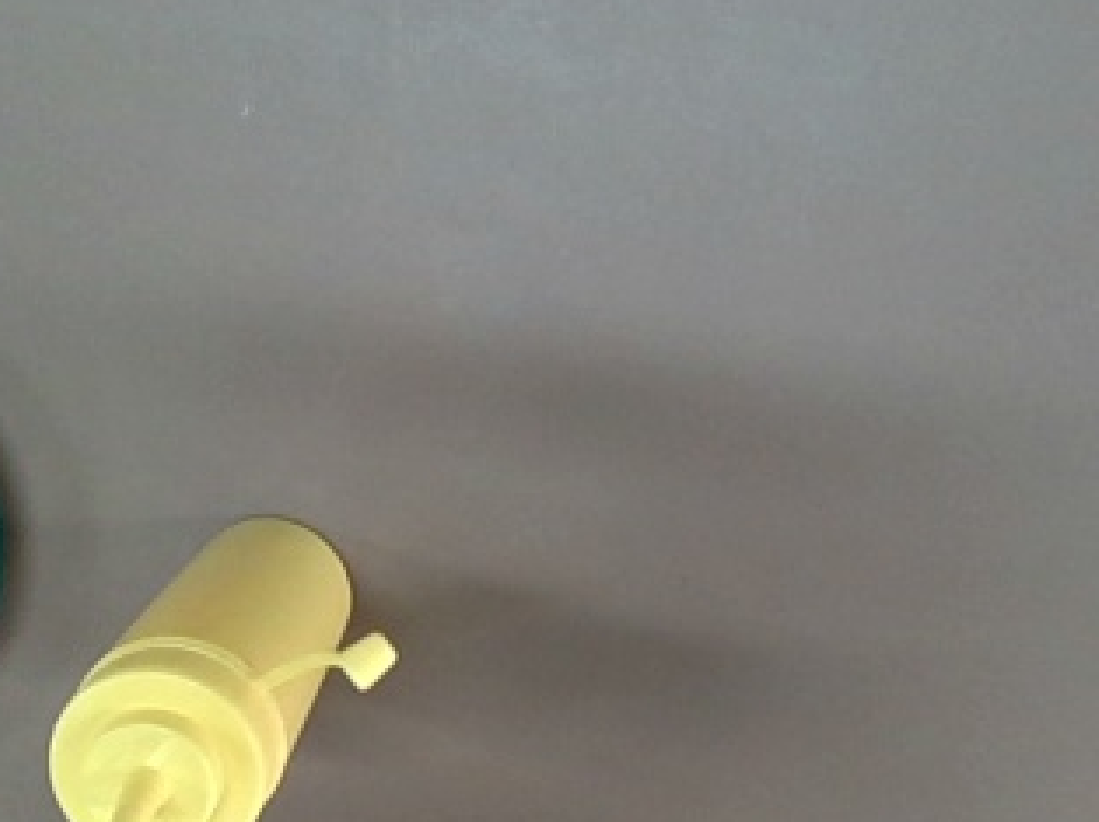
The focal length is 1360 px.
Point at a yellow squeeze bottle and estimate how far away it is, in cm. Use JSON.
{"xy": [173, 746], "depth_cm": 36.9}
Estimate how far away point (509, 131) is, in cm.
48.3
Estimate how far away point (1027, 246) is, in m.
0.486
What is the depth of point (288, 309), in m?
0.504
